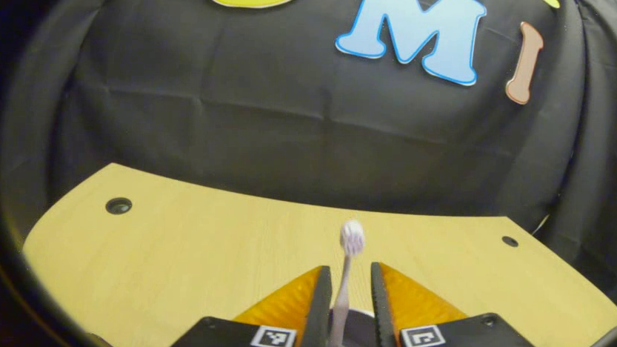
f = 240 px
Q1. the depth at the pale yellow wooden desktop seen at (x=182, y=257)?
Options: 466 millimetres | 278 millimetres
A1. 278 millimetres

Q2. the depth at the point at (x=328, y=173)?
Options: 1598 millimetres | 2682 millimetres | 952 millimetres | 567 millimetres
A2. 567 millimetres

Q3. the depth at the point at (x=466, y=250)?
Options: 372 millimetres | 163 millimetres | 246 millimetres | 107 millimetres
A3. 372 millimetres

Q4. the depth at the point at (x=484, y=21)?
Options: 1038 millimetres | 624 millimetres | 375 millimetres | 1727 millimetres
A4. 375 millimetres

Q5. the depth at the point at (x=219, y=285)?
Options: 253 millimetres | 837 millimetres | 561 millimetres | 376 millimetres
A5. 253 millimetres

Q6. the depth at the point at (x=287, y=61)?
Options: 307 millimetres | 1005 millimetres | 677 millimetres | 456 millimetres
A6. 456 millimetres

